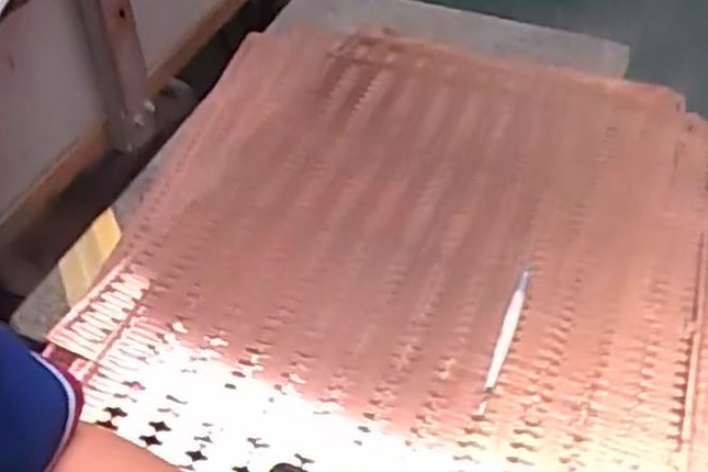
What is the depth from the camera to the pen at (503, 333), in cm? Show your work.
Opposite edges: (527, 268), (480, 415)
Real size across the view ≈ 11.3 cm
Size in the image = √((527 − 480)² + (415 − 268)²) = 154 px
Focal length ≈ 810 px
Distance from the camera = focal length × real size ÷ size in the image = 810 × 11.3 ÷ 154 = 59.4 cm
